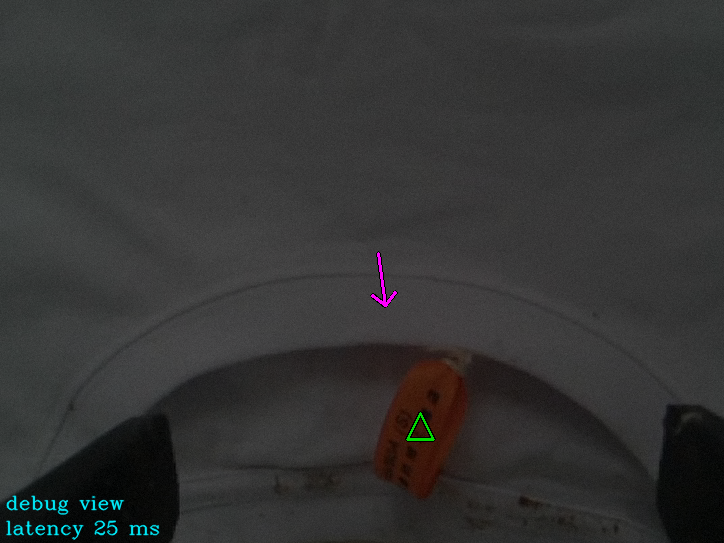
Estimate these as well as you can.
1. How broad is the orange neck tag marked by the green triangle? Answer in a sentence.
The width across the orange neck tag marked by the green triangle works out to 1.7 cm.
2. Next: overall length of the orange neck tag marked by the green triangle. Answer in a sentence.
At full length, the orange neck tag marked by the green triangle measures close to 3.4 cm.
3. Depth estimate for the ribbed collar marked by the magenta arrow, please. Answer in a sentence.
The ribbed collar marked by the magenta arrow appears at a camera distance of 16.5 cm.
